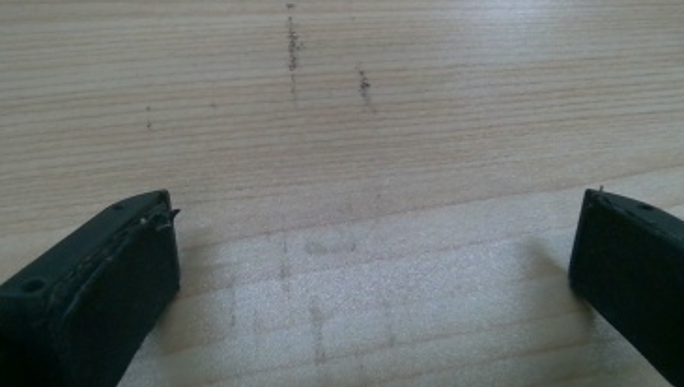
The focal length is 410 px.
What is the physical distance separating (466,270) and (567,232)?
2.9cm

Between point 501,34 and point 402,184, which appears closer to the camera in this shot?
point 402,184

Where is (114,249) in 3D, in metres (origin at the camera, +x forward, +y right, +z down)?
(0.065, -0.037, 0.009)

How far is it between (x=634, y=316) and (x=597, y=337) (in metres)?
0.02

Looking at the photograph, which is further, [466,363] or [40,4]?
[40,4]

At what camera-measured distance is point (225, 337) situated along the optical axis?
0.09m

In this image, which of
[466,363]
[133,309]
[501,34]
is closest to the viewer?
[133,309]

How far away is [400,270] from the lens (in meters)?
0.10

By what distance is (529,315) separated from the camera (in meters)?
0.10

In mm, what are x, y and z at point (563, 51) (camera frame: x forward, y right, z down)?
(131, 71, -46)

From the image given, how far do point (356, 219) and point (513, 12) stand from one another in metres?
0.09

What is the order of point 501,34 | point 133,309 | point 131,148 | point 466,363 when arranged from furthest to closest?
point 501,34, point 131,148, point 466,363, point 133,309

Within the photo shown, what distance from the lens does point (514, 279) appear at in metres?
0.10

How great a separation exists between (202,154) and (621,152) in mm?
117

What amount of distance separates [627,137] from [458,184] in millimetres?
53

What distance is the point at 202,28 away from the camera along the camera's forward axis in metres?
0.13

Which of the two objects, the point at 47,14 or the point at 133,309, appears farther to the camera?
the point at 47,14

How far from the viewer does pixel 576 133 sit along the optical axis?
0.385ft

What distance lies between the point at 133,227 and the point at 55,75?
0.09 metres

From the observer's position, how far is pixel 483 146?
115mm

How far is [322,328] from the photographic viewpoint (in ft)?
0.30

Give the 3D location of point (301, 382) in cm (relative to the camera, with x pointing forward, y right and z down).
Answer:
(8.8, -0.9, 4.1)

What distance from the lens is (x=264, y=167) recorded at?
11.0cm
